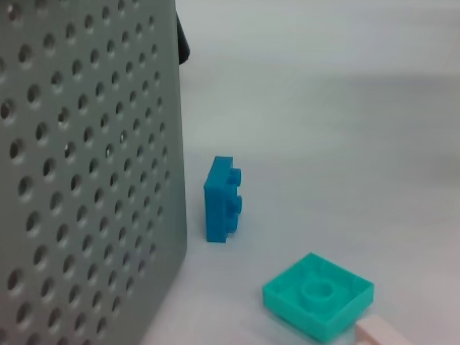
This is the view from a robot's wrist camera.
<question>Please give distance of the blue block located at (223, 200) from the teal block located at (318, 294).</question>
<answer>They're about 2.6 inches apart.</answer>
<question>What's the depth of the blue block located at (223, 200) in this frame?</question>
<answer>Looks like 11.5 inches.</answer>
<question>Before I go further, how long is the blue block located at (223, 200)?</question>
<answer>Best guess, 1.7 inches.</answer>
